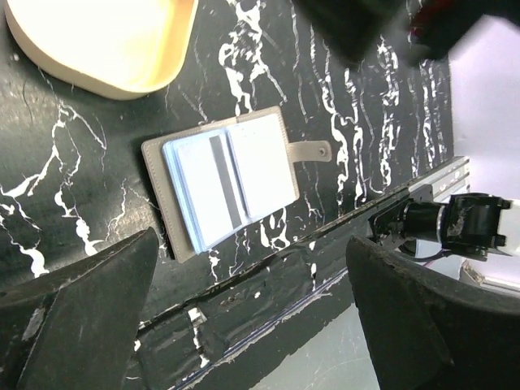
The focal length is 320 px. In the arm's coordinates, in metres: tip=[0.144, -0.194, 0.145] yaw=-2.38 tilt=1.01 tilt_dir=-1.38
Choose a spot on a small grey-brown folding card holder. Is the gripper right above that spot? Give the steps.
Small grey-brown folding card holder: pixel (223, 175)
Going straight down, the gripper lands at: (141, 210)
Error right in the image ≈ 0.067 m
Error up in the image ≈ 0.028 m
Image right, in the arm's axes = (cos(yaw), sin(yaw)) = (cos(-2.38), sin(-2.38)) = (-0.724, -0.690)
Image up, in the arm's axes = (-sin(yaw), cos(yaw)) = (0.690, -0.724)
Move = error right * image right + error up * image up = 0.067 * (-0.724, -0.690) + 0.028 * (0.690, -0.724) = (-0.029, -0.067) m
Goal = tip + move = (0.144, -0.194) + (-0.029, -0.067) = (0.115, -0.261) m
Length of the move = sqrt((-0.029)^2 + (-0.067)^2) = 0.073 m
Lined up (within 0.02 m)? 0.073 >= 0.02, so no
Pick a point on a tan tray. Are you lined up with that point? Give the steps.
Tan tray: pixel (119, 49)
Going straight down, the gripper lands at: (141, 210)
Error right in the image ≈ -0.016 m
Error up in the image ≈ 0.120 m
Image right, in the arm's axes = (cos(yaw), sin(yaw)) = (cos(-2.38), sin(-2.38)) = (-0.724, -0.690)
Image up, in the arm's axes = (-sin(yaw), cos(yaw)) = (0.690, -0.724)
Move = error right * image right + error up * image up = -0.016 * (-0.724, -0.690) + 0.120 * (0.690, -0.724) = (0.094, -0.076) m
Goal = tip + move = (0.144, -0.194) + (0.094, -0.076) = (0.238, -0.270) m
Length of the move = sqrt(0.094^2 + (-0.076)^2) = 0.121 m
Lined up (within 0.02 m)? 0.121 >= 0.02, so no
